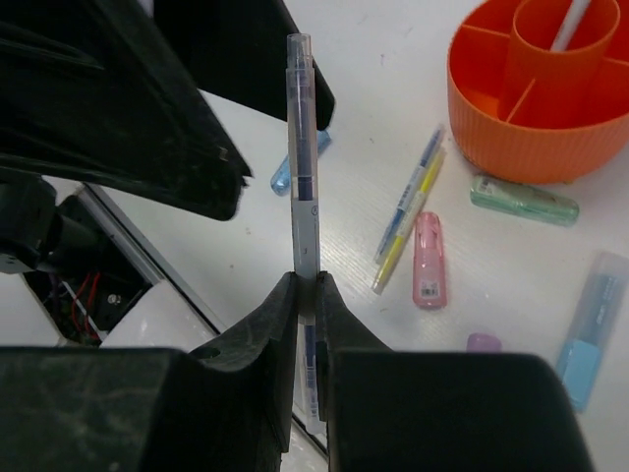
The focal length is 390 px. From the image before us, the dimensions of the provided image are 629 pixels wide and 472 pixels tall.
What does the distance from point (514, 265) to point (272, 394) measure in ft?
0.98

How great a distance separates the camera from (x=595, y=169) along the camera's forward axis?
0.984ft

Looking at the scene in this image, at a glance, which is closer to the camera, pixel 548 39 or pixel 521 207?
pixel 548 39

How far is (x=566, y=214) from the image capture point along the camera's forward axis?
31.1cm

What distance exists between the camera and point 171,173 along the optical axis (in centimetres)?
7.9

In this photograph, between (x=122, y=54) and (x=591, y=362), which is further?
(x=591, y=362)

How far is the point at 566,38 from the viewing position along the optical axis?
269mm

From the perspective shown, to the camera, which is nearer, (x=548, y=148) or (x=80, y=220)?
(x=548, y=148)

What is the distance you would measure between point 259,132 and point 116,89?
1.286 ft

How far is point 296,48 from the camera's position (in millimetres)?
125

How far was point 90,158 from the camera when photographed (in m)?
0.08

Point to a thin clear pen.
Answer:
[303,166]

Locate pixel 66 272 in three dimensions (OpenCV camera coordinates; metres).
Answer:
(-0.279, 0.043, 0.414)

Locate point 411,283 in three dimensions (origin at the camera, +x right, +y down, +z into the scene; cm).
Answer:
(7.6, 4.3, 33.3)

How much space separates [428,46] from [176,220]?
345 mm

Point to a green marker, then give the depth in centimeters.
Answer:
[522,200], 32.2 centimeters

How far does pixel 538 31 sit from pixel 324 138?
20.9 centimetres

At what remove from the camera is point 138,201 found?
46.9cm

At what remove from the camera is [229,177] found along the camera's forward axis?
79mm

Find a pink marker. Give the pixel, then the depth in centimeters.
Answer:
(428, 261), 32.5 centimeters
